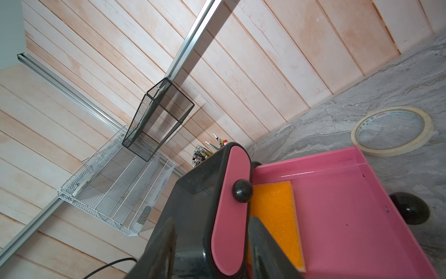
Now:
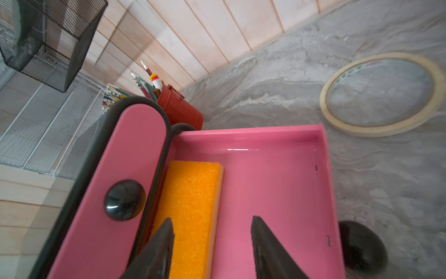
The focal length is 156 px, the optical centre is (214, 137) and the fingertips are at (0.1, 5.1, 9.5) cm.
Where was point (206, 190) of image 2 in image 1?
[285, 197]
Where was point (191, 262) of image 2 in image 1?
[287, 243]
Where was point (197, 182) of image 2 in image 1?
[276, 194]
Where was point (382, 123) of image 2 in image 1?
[401, 144]
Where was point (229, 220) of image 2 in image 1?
[308, 219]
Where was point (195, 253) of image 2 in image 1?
[289, 237]
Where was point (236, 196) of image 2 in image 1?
[308, 202]
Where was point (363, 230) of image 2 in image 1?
[406, 194]
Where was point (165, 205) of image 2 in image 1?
[255, 212]
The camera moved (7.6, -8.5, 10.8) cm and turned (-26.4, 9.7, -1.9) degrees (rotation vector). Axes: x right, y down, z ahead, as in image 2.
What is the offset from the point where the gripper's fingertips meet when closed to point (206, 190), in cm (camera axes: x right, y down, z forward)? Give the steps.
Match in image 1: (285, 197)
Lens distortion: small
With the camera's turn undone = (285, 197) rotated by (26.4, -9.7, 1.9) degrees = (251, 123)
Shift in y = 123 - 190 = -67 px
Pixels from centre = 123 - 137 = -14 px
Depth = (focal length * move down - pixels from centre * move ahead) / shift = (156 * (-8.5) - (-14) * 10.8) / (-67) = (-1326 - (-151.2)) / (-67) = -1174.8 / (-67) = 17.5 cm
Right of the camera: about -0.9 cm
Down from the camera: about 5.5 cm
Offset = (right, down, depth) - fingertips = (-0.9, 5.5, 17.5) - (0.1, 5.1, 9.5) = (-1.0, 0.4, 8.0) cm
Between the fingers? no
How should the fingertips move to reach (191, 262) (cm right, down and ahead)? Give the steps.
Match in image 1: (287, 243)
Lens distortion: small
With the camera's turn undone = (287, 243) rotated by (26.4, -9.7, 1.9) degrees = (246, 157)
Shift in y = 157 - 262 = -105 px
Pixels from centre = 157 - 137 = 20 px
Depth = (focal length * move down - pixels from centre * move ahead) / shift = (156 * (-8.5) - 20 * 10.8) / (-105) = (-1326 - 216) / (-105) = -1542 / (-105) = 14.7 cm
Right of the camera: about -2.2 cm
Down from the camera: about 11.0 cm
Offset = (right, down, depth) - fingertips = (-2.2, 11.0, 14.7) - (0.1, 5.1, 9.5) = (-2.3, 5.9, 5.2) cm
Between the fingers? no
